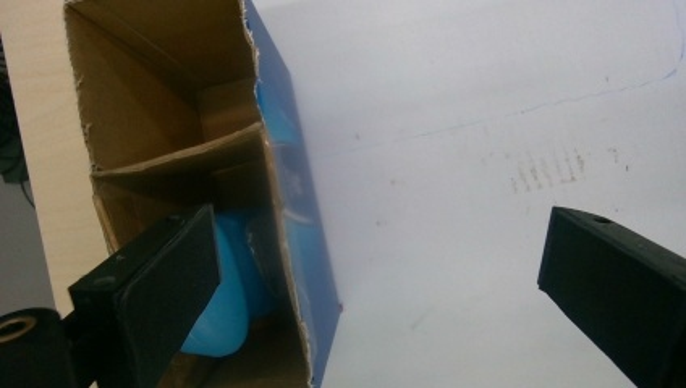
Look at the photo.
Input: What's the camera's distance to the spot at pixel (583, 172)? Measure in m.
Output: about 0.328m
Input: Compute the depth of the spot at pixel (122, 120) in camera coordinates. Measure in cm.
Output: about 21.1cm
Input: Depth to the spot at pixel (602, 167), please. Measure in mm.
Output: about 328mm
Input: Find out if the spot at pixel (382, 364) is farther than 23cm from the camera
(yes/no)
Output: yes
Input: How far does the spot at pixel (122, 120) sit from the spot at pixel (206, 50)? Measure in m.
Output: about 0.100m
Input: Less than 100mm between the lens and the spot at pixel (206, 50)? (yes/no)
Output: no
